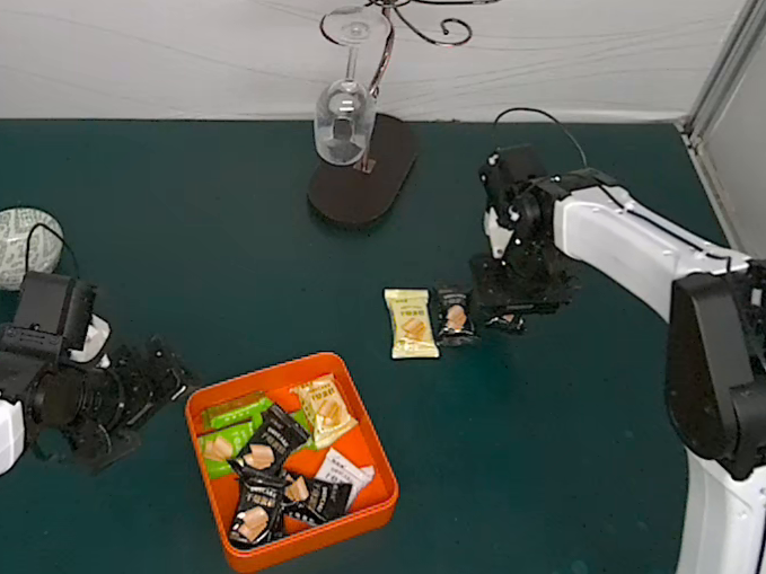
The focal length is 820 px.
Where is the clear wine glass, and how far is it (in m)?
(346, 115), 0.966 m
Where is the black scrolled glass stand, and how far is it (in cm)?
(354, 194), 115.3 cm
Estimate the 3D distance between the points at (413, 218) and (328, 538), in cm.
46.6
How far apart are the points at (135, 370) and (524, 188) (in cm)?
40.1
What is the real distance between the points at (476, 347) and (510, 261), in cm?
19.8
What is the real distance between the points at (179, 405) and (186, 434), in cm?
11.4
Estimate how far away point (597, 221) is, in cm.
69.1
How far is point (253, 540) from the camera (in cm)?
81.8
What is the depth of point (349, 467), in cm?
89.0
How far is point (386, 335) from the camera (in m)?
1.01
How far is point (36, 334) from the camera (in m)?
0.68
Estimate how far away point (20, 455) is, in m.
0.60
